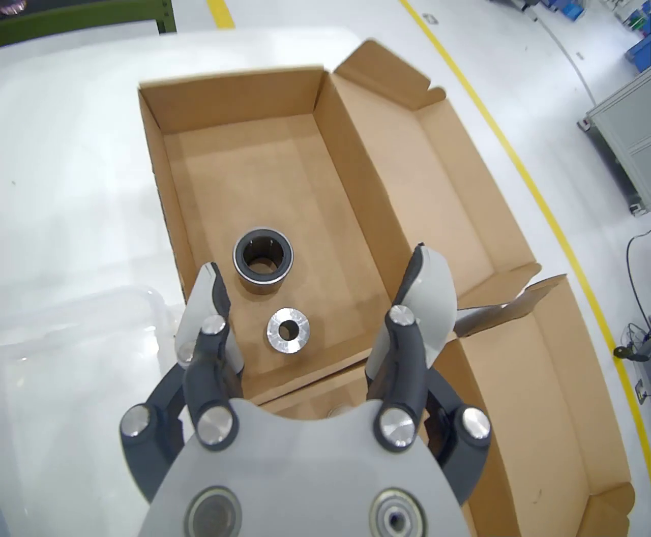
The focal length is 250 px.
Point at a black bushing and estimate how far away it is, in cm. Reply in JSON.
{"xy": [264, 258], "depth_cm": 25.6}
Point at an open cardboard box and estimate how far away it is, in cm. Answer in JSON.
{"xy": [229, 101], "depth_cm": 28.3}
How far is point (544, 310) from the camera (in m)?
0.33
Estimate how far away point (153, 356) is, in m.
0.23
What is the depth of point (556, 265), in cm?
126.6
